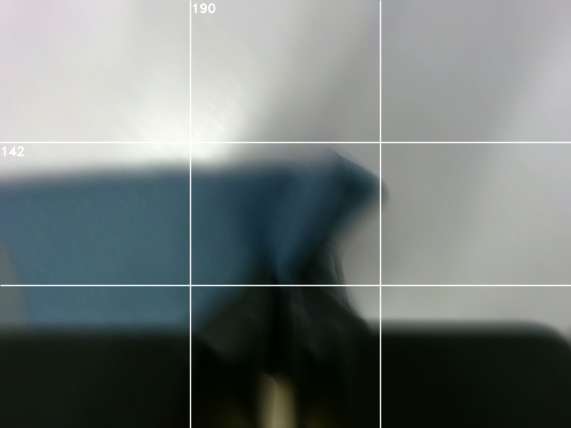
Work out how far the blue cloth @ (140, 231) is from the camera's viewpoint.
0.143 meters
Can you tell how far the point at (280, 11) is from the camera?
0.121 meters
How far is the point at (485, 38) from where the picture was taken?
0.121 meters
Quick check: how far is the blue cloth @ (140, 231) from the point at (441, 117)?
0.111 meters
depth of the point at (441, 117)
0.129 meters
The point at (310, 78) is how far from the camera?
0.126 meters
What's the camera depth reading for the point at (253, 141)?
0.133 meters
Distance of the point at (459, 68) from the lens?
0.124 meters
